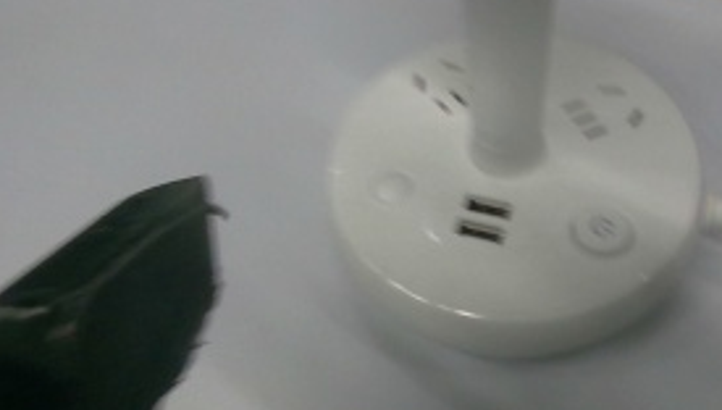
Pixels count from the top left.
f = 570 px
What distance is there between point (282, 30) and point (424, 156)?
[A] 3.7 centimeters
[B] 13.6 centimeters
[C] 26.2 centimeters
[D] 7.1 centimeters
B
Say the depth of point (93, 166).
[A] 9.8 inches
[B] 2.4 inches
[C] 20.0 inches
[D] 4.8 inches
A
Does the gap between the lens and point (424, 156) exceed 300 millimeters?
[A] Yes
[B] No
B
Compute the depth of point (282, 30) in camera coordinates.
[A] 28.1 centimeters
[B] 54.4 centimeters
A
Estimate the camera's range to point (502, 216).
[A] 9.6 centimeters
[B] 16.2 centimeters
B
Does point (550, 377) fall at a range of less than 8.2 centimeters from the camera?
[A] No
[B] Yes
A
